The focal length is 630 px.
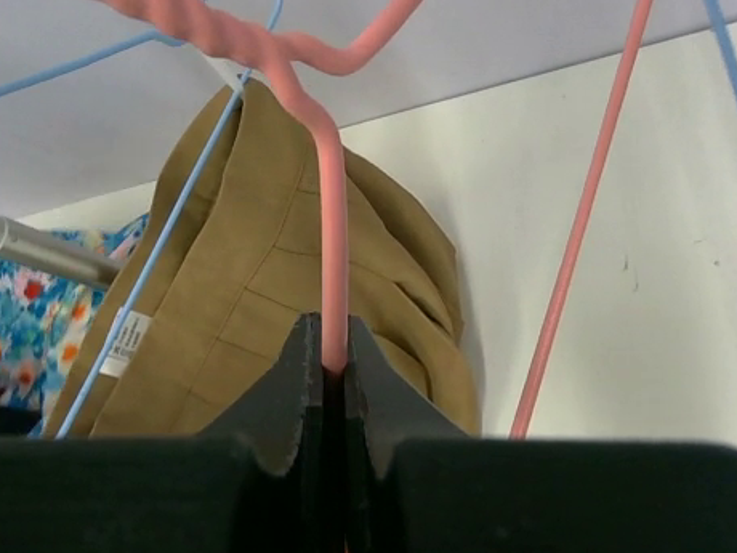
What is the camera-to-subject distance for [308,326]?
0.437 feet

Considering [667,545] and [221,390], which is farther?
[221,390]

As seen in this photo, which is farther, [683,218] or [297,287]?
[683,218]

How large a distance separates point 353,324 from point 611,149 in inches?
19.59

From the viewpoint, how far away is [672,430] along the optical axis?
48.6 cm

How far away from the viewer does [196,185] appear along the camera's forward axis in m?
0.357

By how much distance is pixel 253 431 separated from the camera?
8.1cm

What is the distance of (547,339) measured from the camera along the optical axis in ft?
1.746

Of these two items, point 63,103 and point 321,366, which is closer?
point 321,366

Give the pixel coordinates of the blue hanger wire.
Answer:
(144, 279)

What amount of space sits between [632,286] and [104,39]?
19.34 inches

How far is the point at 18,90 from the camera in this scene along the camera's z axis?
1.882 ft

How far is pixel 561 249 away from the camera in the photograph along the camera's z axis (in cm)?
55.7

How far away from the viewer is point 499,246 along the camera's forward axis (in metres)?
0.580

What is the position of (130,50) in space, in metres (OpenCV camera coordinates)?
(-0.210, -0.200, 0.535)

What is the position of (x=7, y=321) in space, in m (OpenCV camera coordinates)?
(-0.355, 0.044, 0.600)

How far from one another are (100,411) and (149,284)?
0.259 feet

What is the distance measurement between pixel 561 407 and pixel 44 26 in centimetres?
53.0
